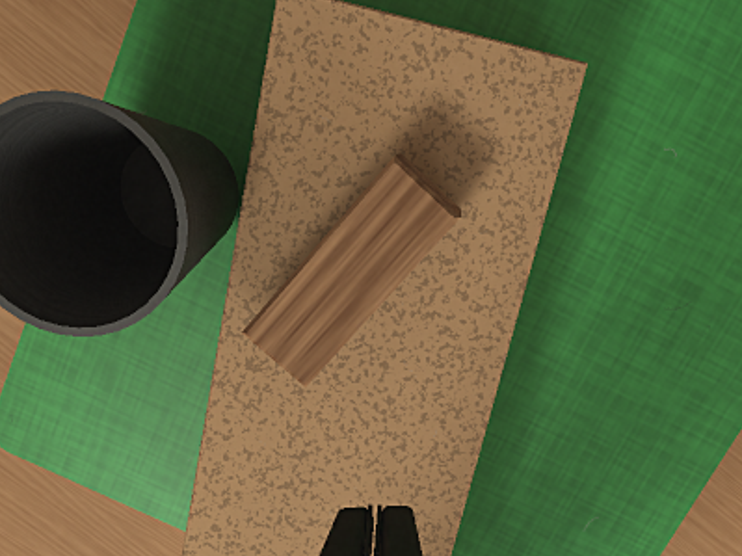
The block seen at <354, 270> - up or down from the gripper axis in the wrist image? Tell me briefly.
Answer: Up, in the camera frame.
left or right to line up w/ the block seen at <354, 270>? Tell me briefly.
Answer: That's left.
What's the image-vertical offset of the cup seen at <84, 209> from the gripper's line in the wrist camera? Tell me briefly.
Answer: Move 0.039m up.
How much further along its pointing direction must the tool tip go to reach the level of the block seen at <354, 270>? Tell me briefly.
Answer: Still 0.118m.
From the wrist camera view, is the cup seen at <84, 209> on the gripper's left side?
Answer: yes
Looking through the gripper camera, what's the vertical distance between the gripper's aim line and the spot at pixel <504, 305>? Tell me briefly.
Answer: Target offset 0.010m up.
